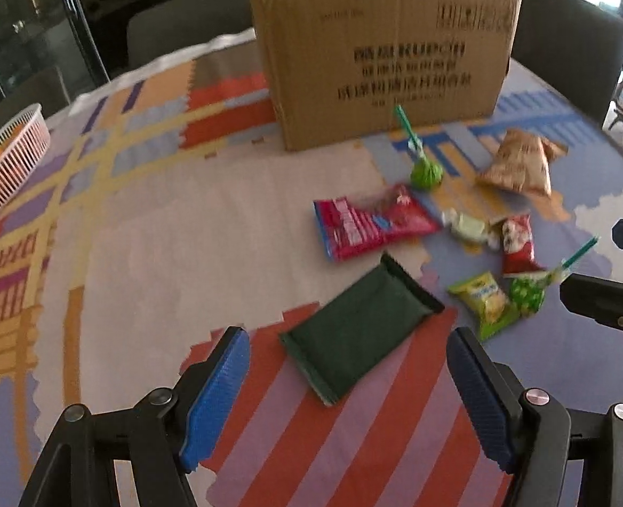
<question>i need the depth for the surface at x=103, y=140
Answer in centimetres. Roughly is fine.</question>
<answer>39</answer>
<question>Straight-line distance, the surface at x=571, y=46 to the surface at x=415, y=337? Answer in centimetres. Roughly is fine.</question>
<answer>79</answer>
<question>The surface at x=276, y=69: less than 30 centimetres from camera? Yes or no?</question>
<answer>yes</answer>
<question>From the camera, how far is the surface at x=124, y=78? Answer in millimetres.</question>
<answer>543</answer>
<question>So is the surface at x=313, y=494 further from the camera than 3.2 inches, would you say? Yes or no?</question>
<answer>yes</answer>
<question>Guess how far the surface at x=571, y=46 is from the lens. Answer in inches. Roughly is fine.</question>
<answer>18</answer>
